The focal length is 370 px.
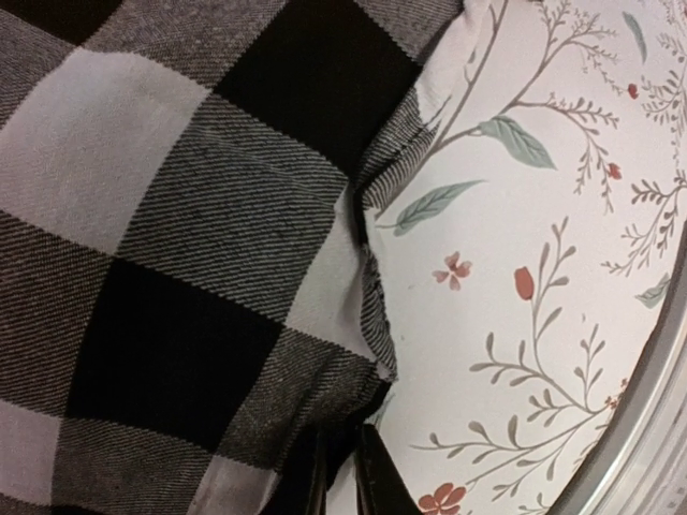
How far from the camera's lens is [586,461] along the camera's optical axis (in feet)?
0.37

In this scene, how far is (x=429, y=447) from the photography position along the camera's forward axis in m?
0.10

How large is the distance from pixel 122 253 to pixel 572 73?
0.493 ft

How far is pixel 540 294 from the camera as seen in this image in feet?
0.34

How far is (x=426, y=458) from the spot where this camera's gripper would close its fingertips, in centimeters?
3.1

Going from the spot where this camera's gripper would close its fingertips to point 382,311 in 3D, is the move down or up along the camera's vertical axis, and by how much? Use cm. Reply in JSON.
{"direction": "up", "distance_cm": 3.6}

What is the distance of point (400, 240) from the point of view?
97mm

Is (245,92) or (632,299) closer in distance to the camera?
(245,92)

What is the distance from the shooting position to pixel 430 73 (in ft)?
0.32

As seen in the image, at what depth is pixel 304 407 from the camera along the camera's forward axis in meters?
0.09

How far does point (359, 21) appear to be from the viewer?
7.9 centimetres

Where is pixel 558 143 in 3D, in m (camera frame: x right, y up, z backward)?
(0.073, 0.037, -0.104)

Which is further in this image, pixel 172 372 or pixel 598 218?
pixel 598 218

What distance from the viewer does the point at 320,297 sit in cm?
8.7

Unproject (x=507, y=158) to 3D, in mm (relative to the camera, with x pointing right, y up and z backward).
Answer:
(51, 29, -101)

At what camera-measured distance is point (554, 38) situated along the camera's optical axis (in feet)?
0.34

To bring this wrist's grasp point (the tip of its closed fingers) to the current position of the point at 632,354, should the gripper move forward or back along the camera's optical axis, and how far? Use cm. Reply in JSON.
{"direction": "forward", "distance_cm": 1.9}

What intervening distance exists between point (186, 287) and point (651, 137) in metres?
0.18

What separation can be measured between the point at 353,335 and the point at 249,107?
6.1 centimetres

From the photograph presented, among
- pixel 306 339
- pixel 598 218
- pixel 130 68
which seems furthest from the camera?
pixel 598 218

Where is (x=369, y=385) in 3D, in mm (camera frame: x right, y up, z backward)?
(8, -37, -96)

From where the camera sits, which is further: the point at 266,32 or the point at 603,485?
the point at 603,485

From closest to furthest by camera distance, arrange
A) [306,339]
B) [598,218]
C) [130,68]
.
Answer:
1. [130,68]
2. [306,339]
3. [598,218]

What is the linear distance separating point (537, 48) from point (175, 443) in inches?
6.49

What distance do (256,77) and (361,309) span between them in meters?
0.06

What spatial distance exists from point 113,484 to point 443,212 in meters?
0.12

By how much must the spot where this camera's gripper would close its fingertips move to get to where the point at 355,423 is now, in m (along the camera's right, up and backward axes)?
(0.004, 0.004, -0.001)
